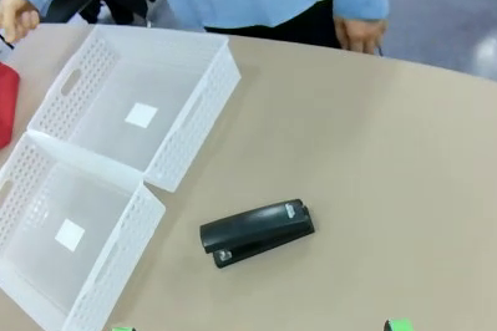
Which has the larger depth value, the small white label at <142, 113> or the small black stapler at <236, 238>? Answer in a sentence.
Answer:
Comparing the small white label at <142, 113> with the small black stapler at <236, 238>, the object at greater depth is the small white label.
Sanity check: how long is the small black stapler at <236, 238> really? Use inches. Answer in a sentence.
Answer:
The real-world length of the small black stapler at <236, 238> comes to approximately 4.5 in.
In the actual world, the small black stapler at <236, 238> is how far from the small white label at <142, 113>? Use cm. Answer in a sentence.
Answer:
The distance of the small black stapler at <236, 238> from the small white label at <142, 113> is about 30.2 cm.
